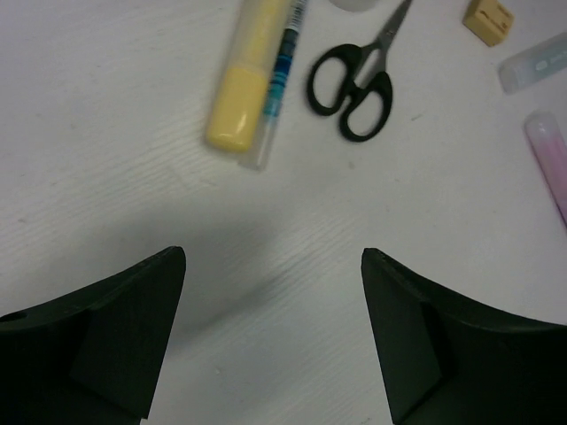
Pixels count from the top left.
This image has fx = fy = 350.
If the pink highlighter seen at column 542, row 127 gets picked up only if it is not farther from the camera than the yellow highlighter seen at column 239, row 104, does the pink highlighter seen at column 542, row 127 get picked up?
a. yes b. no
b
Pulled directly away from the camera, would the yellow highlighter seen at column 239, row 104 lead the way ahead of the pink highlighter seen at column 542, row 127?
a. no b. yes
a
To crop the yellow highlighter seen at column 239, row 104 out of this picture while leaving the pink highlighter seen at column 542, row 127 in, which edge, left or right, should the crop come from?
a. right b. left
b
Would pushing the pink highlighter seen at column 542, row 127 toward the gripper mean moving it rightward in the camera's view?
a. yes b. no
b
